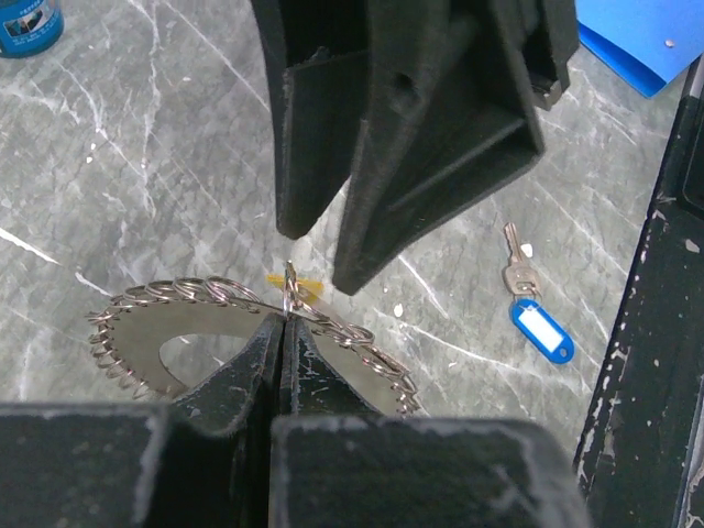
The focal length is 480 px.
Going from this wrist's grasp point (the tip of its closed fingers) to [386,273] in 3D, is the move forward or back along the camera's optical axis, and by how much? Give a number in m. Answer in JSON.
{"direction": "forward", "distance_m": 0.167}

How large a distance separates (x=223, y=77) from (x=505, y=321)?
0.867ft

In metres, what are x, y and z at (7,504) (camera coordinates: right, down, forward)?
(-0.022, 0.015, 0.028)

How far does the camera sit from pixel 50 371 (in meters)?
0.25

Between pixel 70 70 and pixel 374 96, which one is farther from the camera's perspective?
pixel 70 70

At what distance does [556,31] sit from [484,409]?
0.735 ft

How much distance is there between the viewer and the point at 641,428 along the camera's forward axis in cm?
31.2

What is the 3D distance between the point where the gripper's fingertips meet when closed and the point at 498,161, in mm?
85

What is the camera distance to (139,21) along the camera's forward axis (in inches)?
13.76

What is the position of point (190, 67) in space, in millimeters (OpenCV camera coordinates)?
(-120, -146, 343)

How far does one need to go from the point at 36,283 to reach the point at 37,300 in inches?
0.44

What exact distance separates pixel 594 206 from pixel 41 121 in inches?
15.75

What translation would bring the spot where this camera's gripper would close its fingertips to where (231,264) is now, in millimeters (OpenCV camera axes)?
(-56, -18, 147)

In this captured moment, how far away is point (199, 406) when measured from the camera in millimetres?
76

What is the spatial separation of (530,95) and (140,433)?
13.0 centimetres

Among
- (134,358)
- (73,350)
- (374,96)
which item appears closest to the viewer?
(374,96)

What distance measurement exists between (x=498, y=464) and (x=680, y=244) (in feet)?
1.35

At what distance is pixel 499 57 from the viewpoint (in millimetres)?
119

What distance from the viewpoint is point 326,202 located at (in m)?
0.19

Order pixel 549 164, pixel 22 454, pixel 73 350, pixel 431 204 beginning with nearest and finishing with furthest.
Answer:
pixel 22 454, pixel 431 204, pixel 73 350, pixel 549 164

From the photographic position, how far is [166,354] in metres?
0.27

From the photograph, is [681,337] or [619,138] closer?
[681,337]

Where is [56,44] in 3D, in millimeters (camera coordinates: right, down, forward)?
(-217, -162, 328)

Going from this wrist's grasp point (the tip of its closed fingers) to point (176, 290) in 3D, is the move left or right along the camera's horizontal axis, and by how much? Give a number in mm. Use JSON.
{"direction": "left", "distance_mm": 40}

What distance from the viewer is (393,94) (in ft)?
0.38

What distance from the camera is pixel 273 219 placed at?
0.31 m

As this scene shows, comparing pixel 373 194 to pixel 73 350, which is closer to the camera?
pixel 373 194
